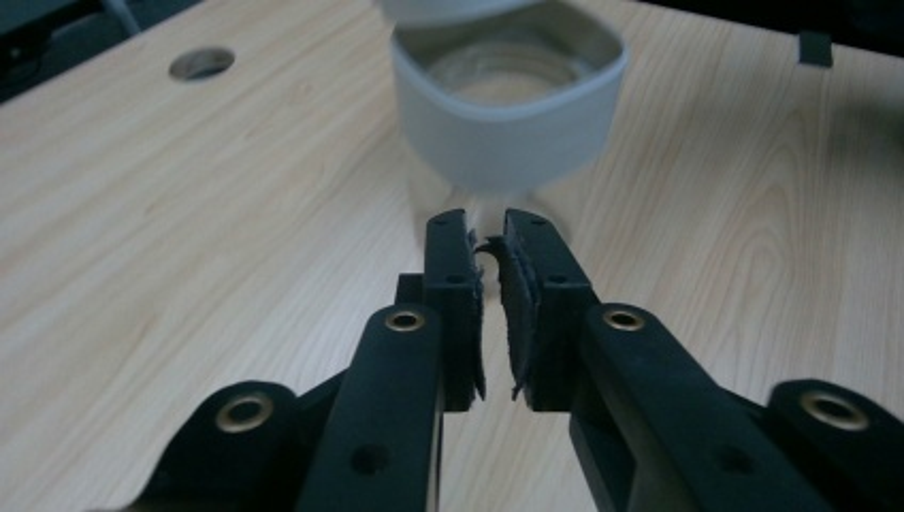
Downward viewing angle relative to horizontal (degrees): 53°
